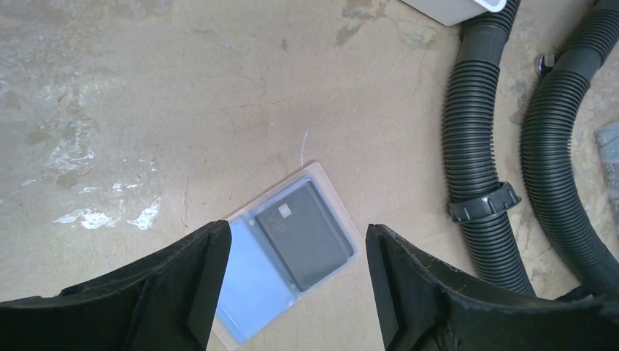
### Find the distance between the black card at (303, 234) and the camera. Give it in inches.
It's about 11.5 inches away.

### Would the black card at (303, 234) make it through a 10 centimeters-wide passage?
yes

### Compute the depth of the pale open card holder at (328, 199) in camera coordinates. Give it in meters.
Maybe 0.305 meters.

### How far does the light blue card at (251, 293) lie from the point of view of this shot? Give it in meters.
Roughly 0.286 meters.

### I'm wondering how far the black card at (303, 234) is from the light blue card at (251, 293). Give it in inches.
Just about 2.8 inches.

